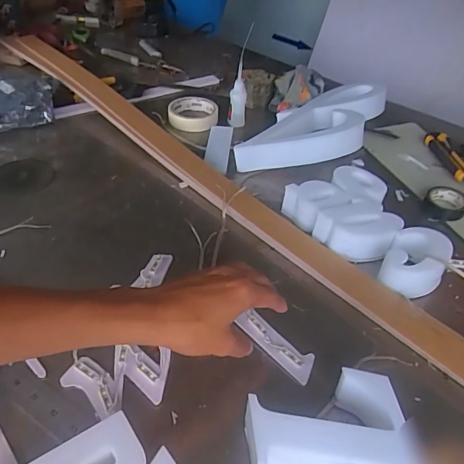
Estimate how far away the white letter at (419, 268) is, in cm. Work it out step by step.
Endpoints: (432, 229), (400, 294)
Real size: about 8.4 cm
Size in the image = sqrt((432 - 400)^2 + (294 - 229)^2) = 72 px
Focal length: about 440 px
Depth = focal length * real size / size in the image = 440 * 8.4 / 72 = 51.3 cm
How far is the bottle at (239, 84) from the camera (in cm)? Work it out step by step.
Endpoints: (251, 24), (241, 127)
Real size: about 17.8 cm
Size in the image = sqrt((251 - 241)^2 + (127 - 24)^2) = 103 px
Depth = focal length * real size / size in the image = 440 * 17.8 / 103 = 76.0 cm
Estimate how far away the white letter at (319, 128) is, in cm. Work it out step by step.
Endpoints: (234, 157), (385, 106)
Real size: about 26.4 cm
Size in the image = sqrt((385 - 234)^2 + (157 - 106)^2) = 159 px
Depth = focal length * real size / size in the image = 440 * 26.4 / 159 = 73.1 cm
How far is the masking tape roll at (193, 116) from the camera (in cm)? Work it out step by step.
Endpoints: (167, 114), (218, 114)
Real size: about 9.2 cm
Size in the image = 218 - 167 = 51 px
Depth = focal length * real size / size in the image = 440 * 9.2 / 51 = 79.4 cm
